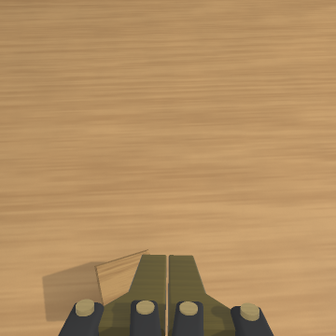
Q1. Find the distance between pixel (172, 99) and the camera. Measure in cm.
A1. That's 29.5cm.

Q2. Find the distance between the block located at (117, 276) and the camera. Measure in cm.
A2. That's 17.1cm.

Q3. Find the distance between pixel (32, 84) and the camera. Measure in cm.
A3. That's 30.1cm.

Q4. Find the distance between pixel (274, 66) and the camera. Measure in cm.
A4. That's 32.5cm.

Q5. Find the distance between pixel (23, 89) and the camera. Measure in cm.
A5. That's 29.7cm.

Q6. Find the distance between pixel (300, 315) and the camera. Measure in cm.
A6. That's 19.6cm.

